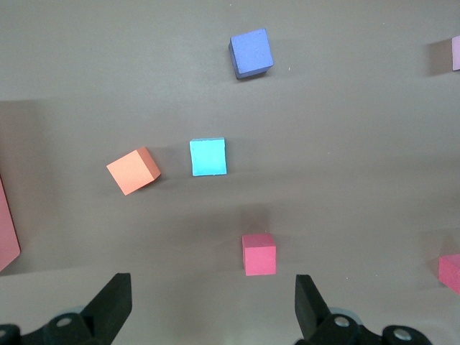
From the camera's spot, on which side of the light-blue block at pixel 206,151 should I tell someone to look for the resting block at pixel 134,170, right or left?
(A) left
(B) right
A
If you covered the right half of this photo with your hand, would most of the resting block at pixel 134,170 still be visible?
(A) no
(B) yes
B
